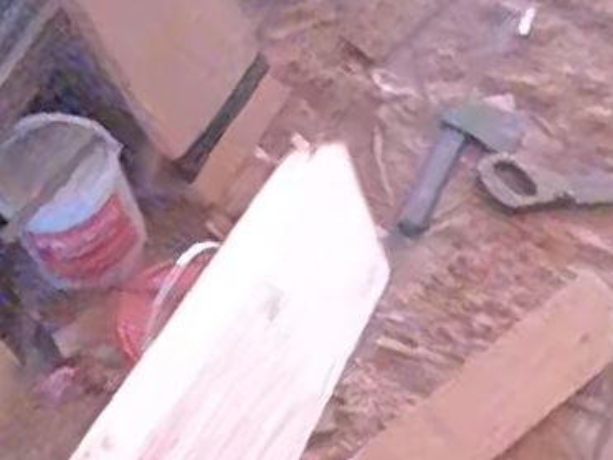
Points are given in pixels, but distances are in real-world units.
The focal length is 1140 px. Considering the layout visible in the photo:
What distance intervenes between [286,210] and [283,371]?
0.12 metres

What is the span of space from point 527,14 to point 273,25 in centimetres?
39.9

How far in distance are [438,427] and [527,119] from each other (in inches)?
20.17

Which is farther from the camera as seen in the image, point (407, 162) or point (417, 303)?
point (407, 162)

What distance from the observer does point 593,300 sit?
1423 millimetres

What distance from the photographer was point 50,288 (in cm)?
157.8

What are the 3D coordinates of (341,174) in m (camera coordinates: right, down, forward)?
(0.024, -0.039, 0.809)

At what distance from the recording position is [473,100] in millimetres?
1716

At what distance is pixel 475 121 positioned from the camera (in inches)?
66.78

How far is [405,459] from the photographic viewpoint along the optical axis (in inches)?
54.77

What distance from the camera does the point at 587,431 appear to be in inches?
54.71

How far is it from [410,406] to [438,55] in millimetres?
640

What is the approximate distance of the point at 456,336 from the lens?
1.35m

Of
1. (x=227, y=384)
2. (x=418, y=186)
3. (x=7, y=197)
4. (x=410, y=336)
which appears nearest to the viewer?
(x=227, y=384)

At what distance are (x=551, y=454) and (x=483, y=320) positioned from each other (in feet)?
0.59

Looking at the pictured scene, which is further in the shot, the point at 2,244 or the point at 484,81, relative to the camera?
the point at 484,81

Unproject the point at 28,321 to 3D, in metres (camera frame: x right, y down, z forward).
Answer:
(-0.386, 0.127, 1.574)

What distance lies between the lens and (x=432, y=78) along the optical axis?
5.746ft

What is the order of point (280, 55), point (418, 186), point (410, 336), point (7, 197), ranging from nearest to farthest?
1. point (410, 336)
2. point (7, 197)
3. point (418, 186)
4. point (280, 55)

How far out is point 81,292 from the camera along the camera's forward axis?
63.16 inches

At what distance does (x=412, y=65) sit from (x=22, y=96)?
61.2 cm

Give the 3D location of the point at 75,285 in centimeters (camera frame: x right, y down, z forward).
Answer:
(-32.6, 7.8, 159.8)
